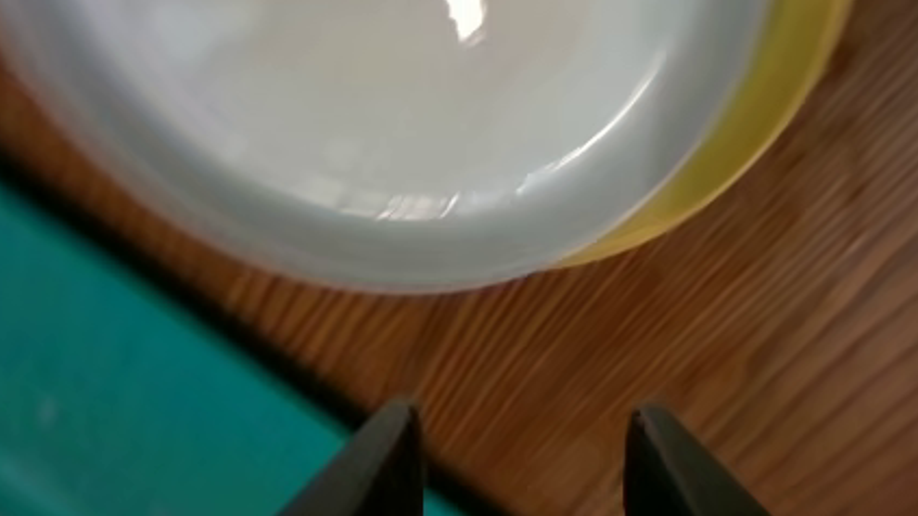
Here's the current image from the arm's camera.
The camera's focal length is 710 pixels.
Measured against the claw, the turquoise tray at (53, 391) lies left.
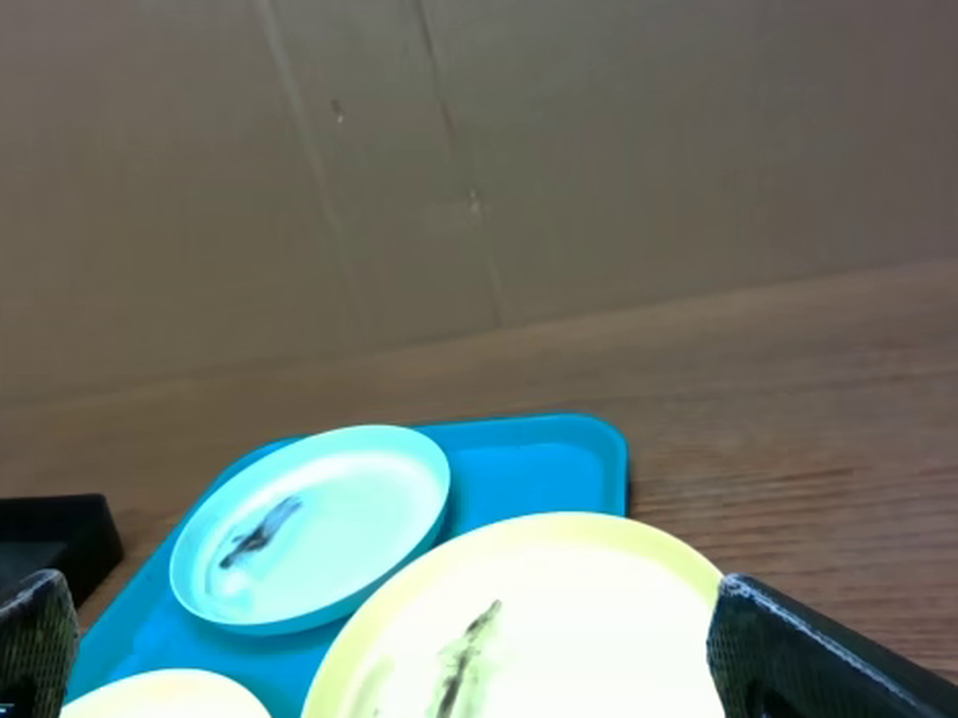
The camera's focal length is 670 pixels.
Measured against the claw, the pale yellow-green plate at (164, 702) lies left.
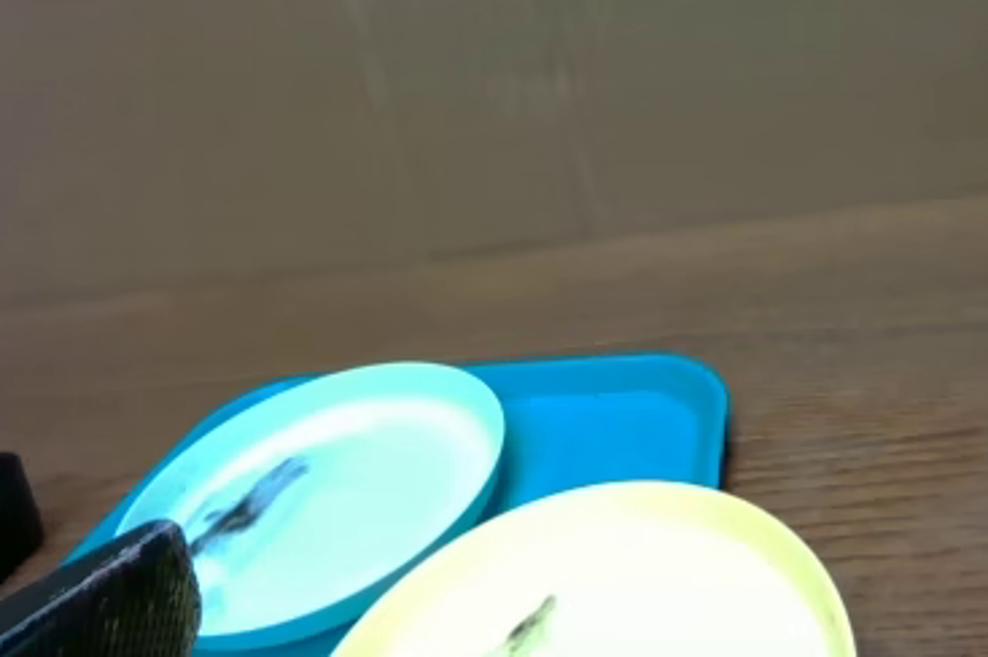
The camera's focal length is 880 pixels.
Measured against the claw, the pale yellow-green plate at (698, 644) lies right.
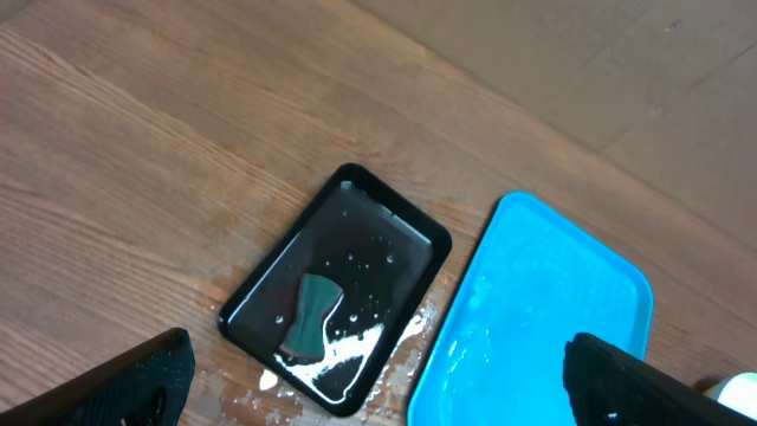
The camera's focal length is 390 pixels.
Measured against the claw, the black tray at (363, 241) lies left.
